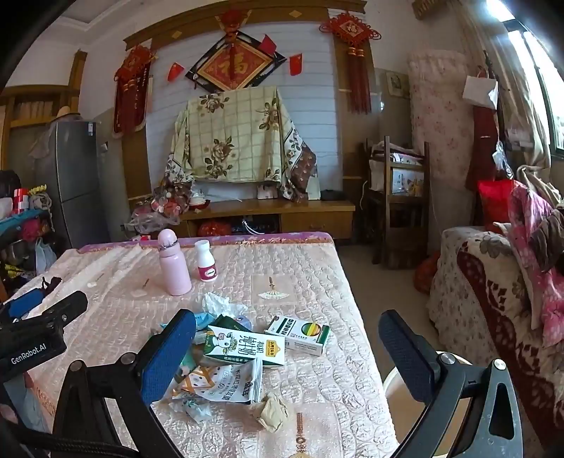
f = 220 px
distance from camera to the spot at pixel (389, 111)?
4.8 feet.
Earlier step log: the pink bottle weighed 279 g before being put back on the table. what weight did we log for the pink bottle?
279 g
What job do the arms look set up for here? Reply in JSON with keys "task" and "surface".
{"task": "clearing clutter", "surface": "table"}
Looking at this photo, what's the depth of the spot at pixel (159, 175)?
5.6 feet.
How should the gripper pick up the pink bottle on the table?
Grip around the body, keep upright
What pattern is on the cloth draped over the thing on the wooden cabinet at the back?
It has a dark floral print on a pale background.
